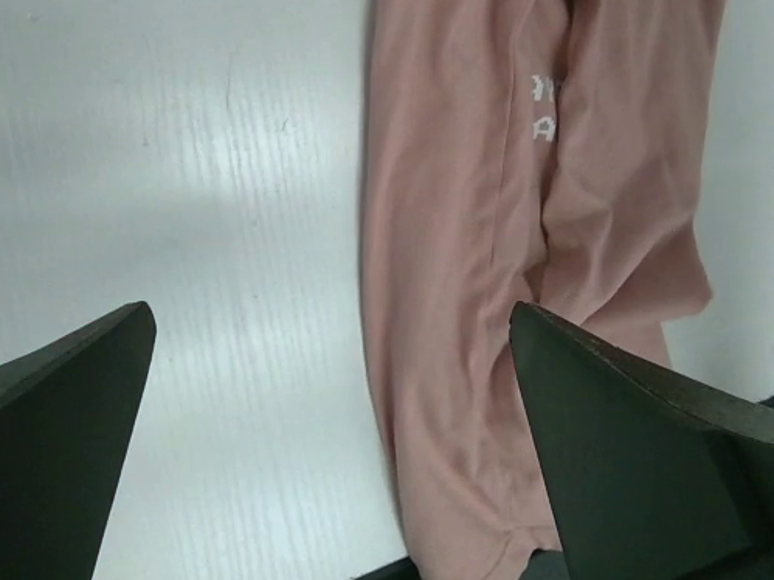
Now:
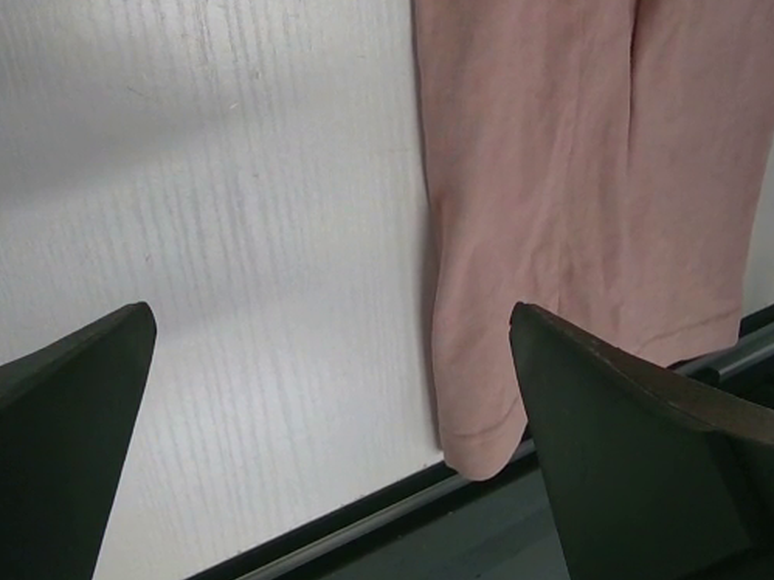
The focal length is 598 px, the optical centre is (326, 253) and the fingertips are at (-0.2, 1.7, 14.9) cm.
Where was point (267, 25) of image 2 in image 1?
[263, 188]
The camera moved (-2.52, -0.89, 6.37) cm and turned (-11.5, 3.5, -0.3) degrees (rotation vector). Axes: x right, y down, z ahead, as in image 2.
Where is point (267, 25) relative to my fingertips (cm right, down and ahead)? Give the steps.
Match in image 1: (263, 188)
Lens distortion: small
With the camera's turn undone = (263, 188) rotated by (11.5, -3.5, 0.3) degrees = (223, 60)
Shift in x = 223 - 267 = -44 px
Pixels from centre = 223 - 326 = -103 px
Depth = (focal length * move right - pixels from centre * move ahead) / shift = (598 * (-2.52) - (-103) * 6.37) / (-44) = (-1506.96 - (-656.11)) / (-44) = -850.85 / (-44) = 19.3 cm
Right of the camera = (x - centre x) * depth / focal length = (267 - 326) * 19.3 / 598 = -1.9 cm
Down from the camera = (y - centre y) * depth / focal length = (25 - 253) * 19.3 / 598 = -7.4 cm
From the fingertips = (right, down, depth) - fingertips = (-1.9, -7.4, 19.3) - (-0.2, 1.7, 14.9) = (-1.7, -9.1, 4.4) cm
Between the fingers? no
